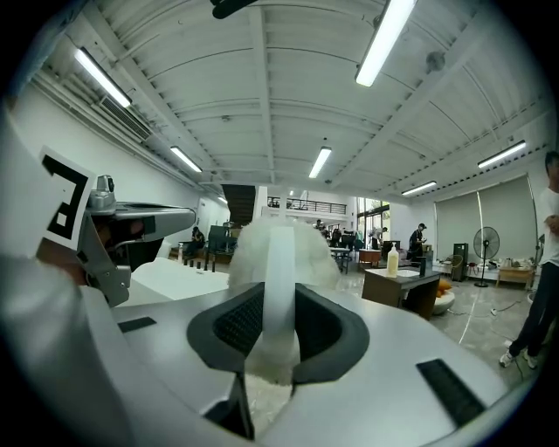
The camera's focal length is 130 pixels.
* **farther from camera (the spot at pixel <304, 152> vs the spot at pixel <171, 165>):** spot at pixel <171, 165>
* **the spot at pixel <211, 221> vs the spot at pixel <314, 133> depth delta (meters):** 3.6
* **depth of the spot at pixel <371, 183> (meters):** 3.8
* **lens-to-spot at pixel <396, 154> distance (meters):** 2.1
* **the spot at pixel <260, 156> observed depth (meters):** 3.1
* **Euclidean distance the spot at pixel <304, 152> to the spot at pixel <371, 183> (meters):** 2.7
